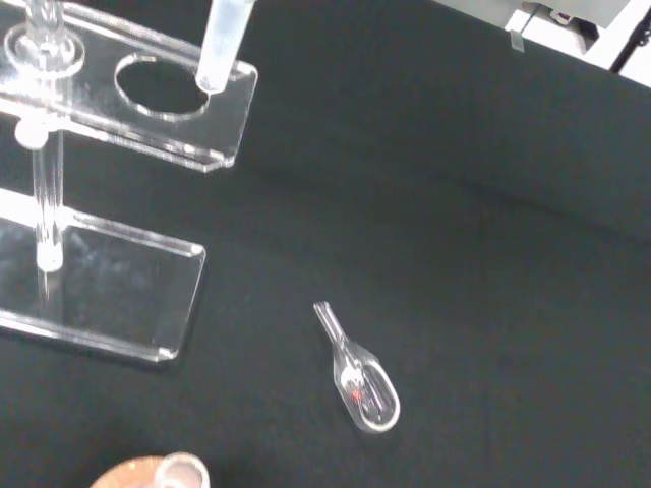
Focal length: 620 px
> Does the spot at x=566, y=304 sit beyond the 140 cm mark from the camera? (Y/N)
N
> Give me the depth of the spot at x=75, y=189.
48.2 cm
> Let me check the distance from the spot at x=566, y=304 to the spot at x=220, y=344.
33.3 cm
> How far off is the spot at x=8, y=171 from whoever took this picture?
47.1 cm
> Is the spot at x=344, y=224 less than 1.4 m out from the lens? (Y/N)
Y
